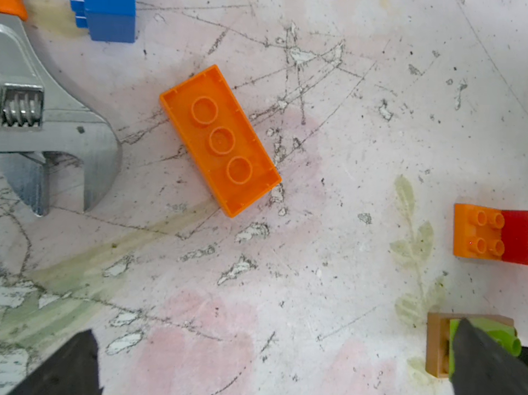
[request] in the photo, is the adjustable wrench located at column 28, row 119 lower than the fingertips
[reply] no
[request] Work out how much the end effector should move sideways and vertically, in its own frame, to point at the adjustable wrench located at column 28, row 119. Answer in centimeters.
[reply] 10.2 cm to the left; 2.9 cm up
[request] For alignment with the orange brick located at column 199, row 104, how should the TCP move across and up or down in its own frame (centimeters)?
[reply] 3.8 cm to the left; 2.4 cm up
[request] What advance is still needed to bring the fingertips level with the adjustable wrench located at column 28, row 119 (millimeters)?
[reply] 76 mm
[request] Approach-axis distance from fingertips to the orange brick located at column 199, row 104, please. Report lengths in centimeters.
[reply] 10.5 cm
